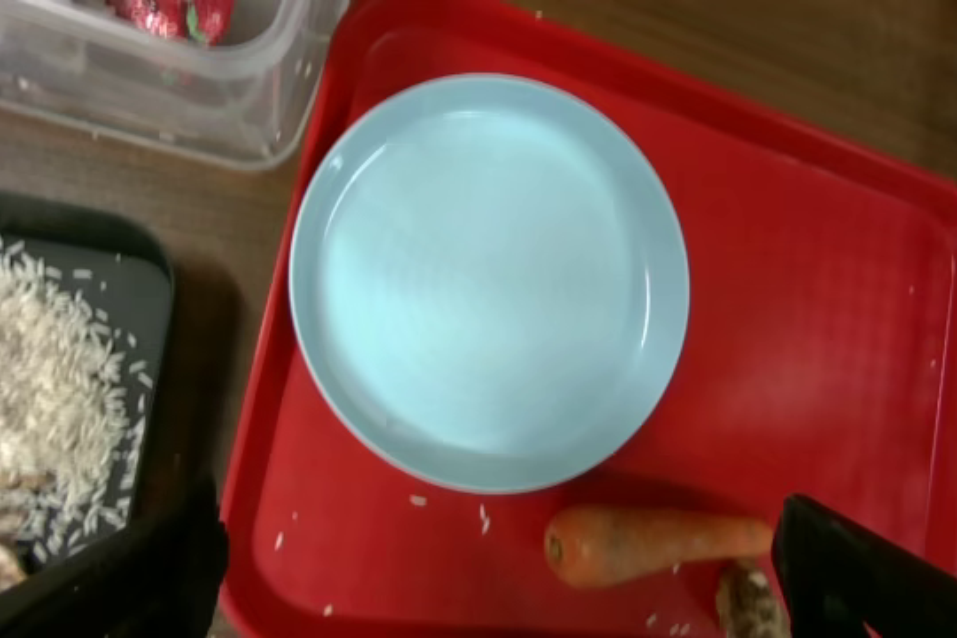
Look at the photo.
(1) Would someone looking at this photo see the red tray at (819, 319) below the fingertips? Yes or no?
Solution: no
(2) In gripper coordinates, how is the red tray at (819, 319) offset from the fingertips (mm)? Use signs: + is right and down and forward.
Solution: [186, 73, 228]
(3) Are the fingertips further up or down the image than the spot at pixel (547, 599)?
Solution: up
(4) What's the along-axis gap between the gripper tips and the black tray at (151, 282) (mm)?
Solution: 144
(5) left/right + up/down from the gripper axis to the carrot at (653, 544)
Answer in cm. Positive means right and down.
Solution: [7.0, 13.3]
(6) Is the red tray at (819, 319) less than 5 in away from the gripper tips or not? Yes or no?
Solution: no
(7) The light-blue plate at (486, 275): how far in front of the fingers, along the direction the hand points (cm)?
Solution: 18.4
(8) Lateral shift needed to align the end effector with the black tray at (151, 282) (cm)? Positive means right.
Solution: -14.1
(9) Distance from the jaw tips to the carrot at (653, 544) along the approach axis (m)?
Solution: 0.118
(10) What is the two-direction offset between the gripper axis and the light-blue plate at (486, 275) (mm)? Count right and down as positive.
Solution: [-6, 29]
